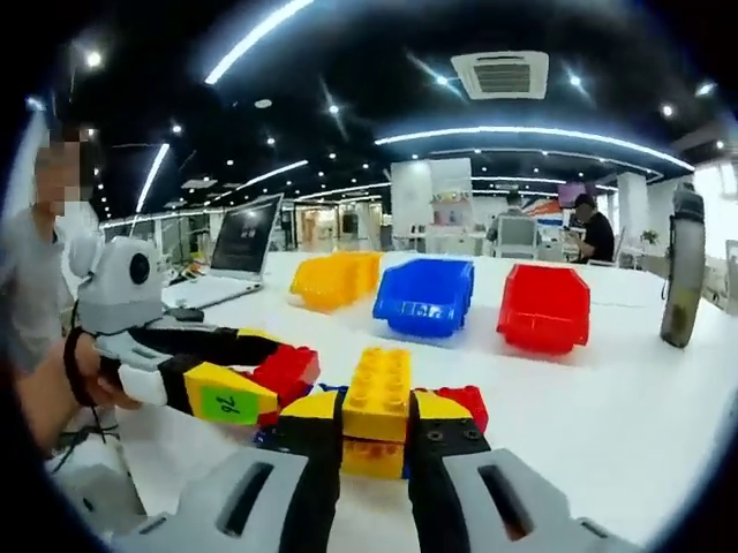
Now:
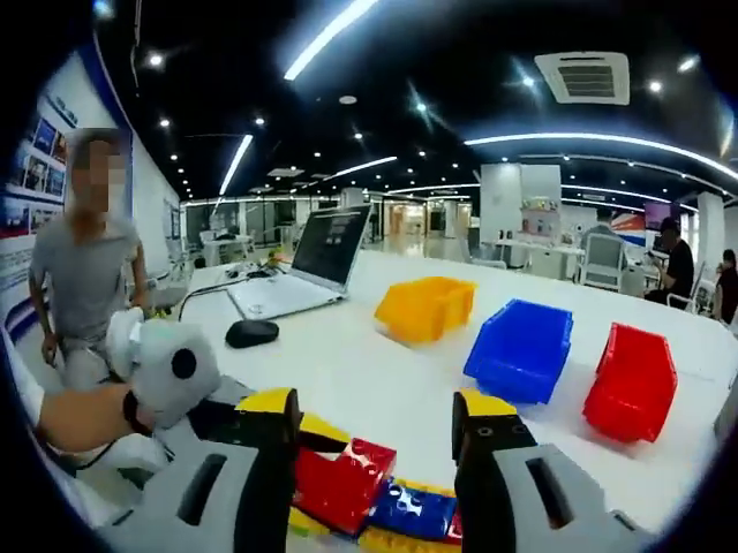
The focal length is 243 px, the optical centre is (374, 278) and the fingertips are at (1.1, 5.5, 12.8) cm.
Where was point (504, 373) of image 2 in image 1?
[411, 311]
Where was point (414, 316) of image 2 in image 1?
[326, 284]
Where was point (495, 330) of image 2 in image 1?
[397, 277]
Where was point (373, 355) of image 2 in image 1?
[292, 321]
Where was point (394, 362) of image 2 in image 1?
[313, 323]
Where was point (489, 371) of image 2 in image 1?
[395, 309]
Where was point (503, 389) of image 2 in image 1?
[412, 325]
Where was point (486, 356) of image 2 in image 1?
[390, 298]
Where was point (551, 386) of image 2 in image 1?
[461, 318]
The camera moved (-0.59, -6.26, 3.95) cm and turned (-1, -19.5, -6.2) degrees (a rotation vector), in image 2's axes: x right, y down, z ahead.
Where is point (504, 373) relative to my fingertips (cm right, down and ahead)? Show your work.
Same point in image 1: (411, 311)
Lens distortion: too large to triangulate
Depth by eye ~ 22.9 cm
Right of the camera ~ 14.5 cm
Down from the camera ~ 10.6 cm
From the fingertips = (right, down, depth) - fingertips = (14.5, 10.6, 22.9) - (1.1, 5.5, 12.8) = (13.4, 5.1, 10.1) cm
Is that point where the fingertips would close? no
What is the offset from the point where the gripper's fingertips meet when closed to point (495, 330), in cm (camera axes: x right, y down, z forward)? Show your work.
Same point in image 1: (397, 277)
Lens distortion: too large to triangulate
Depth by eye ~ 28.9 cm
Right of the camera ~ 16.0 cm
Down from the camera ~ 6.8 cm
From the fingertips = (right, down, depth) - fingertips = (16.0, 6.8, 28.9) - (1.1, 5.5, 12.8) = (14.9, 1.3, 16.1) cm
Is that point where the fingertips would close? no
